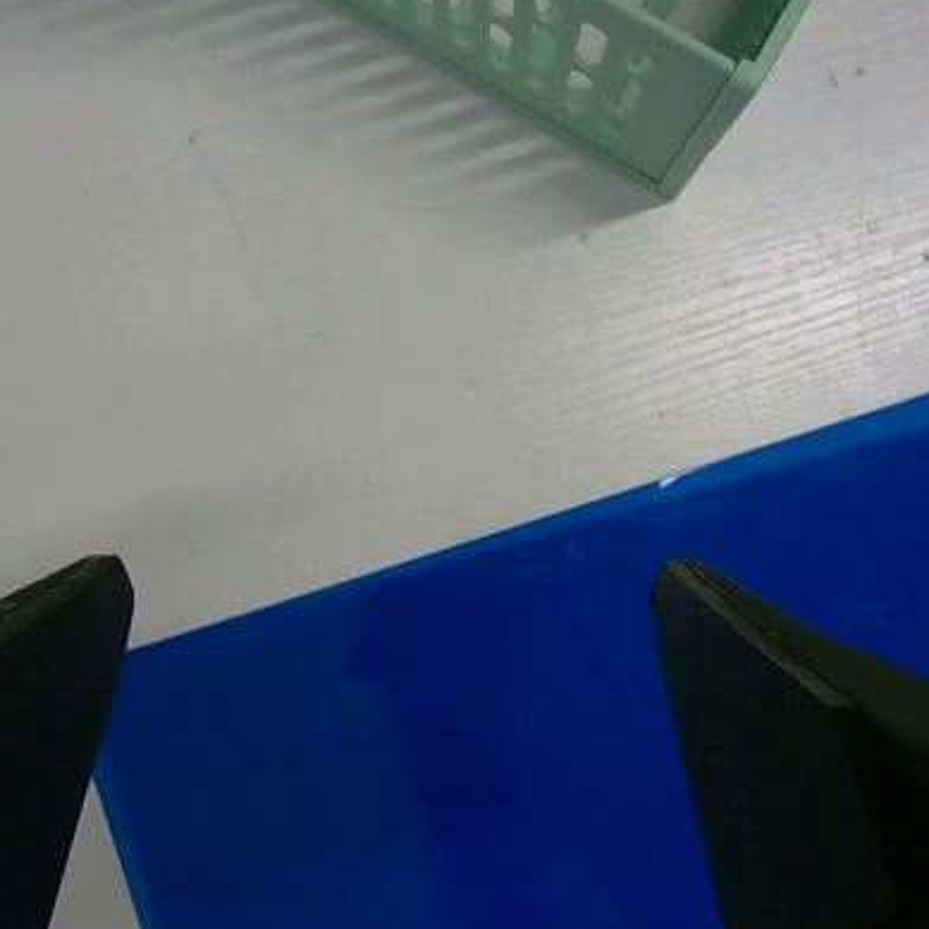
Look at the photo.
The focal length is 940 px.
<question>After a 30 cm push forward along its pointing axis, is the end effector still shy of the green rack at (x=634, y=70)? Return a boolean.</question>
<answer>False</answer>
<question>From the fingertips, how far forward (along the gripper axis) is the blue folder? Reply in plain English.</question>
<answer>Estimated 2.0 cm.</answer>
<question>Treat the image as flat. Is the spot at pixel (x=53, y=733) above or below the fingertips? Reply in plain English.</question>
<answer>In the image, the spot at pixel (x=53, y=733) is below the fingertips.</answer>
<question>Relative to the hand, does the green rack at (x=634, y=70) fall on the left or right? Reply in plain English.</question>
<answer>That's right.</answer>
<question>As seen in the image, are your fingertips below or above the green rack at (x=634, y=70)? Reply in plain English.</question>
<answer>In the image, the fingertips are below the green rack at (x=634, y=70).</answer>
